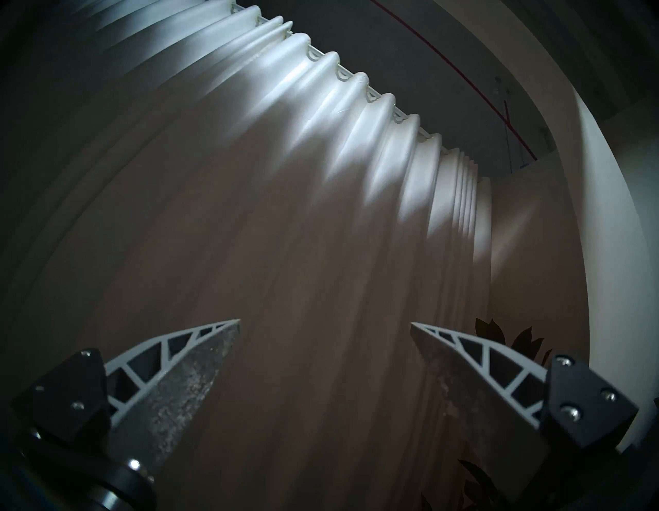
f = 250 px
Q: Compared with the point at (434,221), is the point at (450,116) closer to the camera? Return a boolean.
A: False
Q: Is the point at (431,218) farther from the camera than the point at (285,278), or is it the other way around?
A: The point at (431,218).
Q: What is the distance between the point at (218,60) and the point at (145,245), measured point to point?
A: Approx. 3.2 feet.
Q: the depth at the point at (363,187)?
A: Approx. 4.1 feet.
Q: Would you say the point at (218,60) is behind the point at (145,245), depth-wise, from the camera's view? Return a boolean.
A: True
